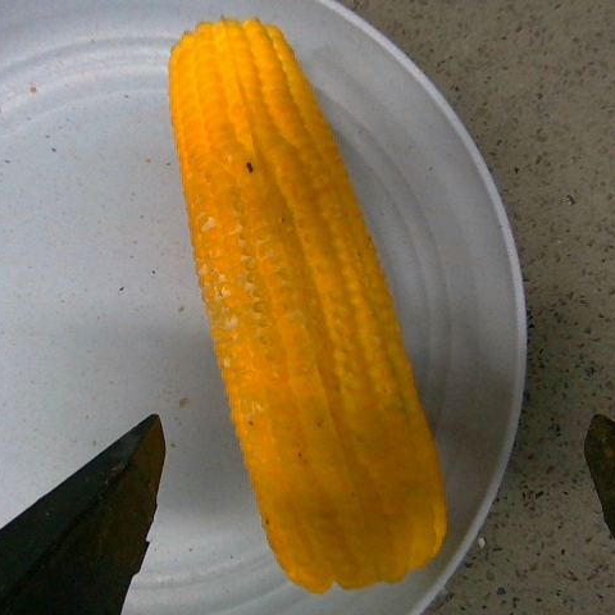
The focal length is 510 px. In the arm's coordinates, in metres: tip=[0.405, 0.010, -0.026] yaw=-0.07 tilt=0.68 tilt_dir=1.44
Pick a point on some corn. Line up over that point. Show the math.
Corn: at (338, 447)
Spot straight below the gripper: (352, 423)
Offset right in the image ~ -0.003 m
Offset up in the image ~ -0.005 m
Image right, in the arm's axes = (cos(yaw), sin(yaw)) = (cos(-0.07), sin(-0.07)) = (0.998, -0.070)
Image up, in the arm's axes = (-sin(yaw), cos(yaw)) = (0.070, 0.998)
Move = offset right * image right + offset up * image up = -0.003 * (0.998, -0.070) + (-0.005) * (0.070, 0.998) = (-0.003, -0.005) m
New position = tip + move = (0.405, 0.010) + (-0.003, -0.005) = (0.402, 0.005) m
Distance to move = sqrt((-0.003)**2 + (-0.005)**2) = 0.006 m
Lined up before the move (within 0.02 m)? 0.006 < 0.02, so yes
